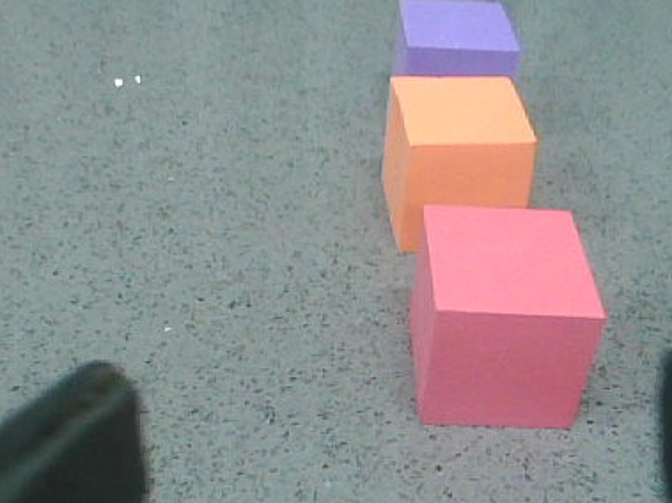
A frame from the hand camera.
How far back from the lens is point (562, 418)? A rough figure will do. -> 33 centimetres
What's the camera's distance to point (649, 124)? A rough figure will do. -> 51 centimetres
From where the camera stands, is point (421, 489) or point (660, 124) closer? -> point (421, 489)
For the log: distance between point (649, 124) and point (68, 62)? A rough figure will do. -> 35 centimetres
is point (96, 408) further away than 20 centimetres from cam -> no
